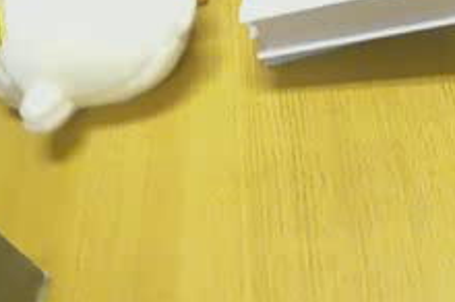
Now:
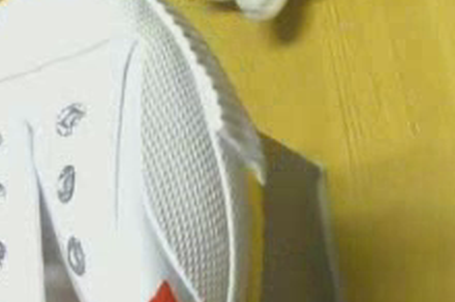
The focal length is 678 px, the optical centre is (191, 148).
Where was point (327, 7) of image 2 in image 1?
[103, 136]
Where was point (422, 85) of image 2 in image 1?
[153, 223]
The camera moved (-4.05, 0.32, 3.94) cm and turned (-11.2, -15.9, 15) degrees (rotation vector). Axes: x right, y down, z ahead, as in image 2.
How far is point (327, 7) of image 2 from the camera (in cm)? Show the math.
In image 1: (103, 136)
Lens distortion: too large to triangulate
Depth by eye ≈ 46.7 cm
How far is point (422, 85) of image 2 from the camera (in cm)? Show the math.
In image 1: (153, 223)
Lens distortion: too large to triangulate
Depth by eye ≈ 39.8 cm
